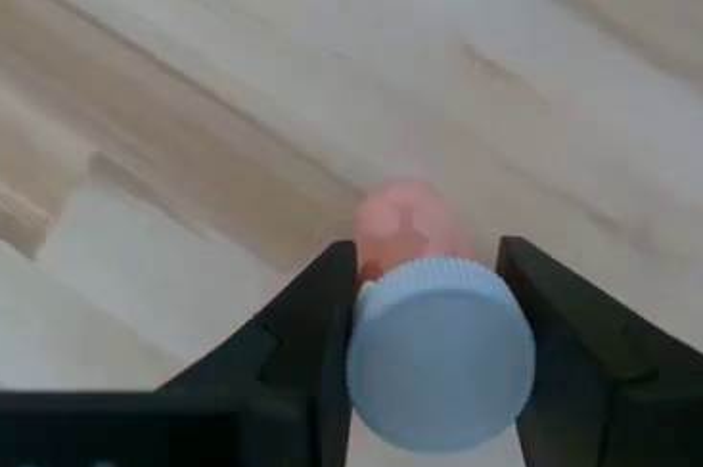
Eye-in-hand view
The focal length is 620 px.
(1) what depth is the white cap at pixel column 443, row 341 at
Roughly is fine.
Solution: 8 centimeters
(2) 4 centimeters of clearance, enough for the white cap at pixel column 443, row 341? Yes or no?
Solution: yes
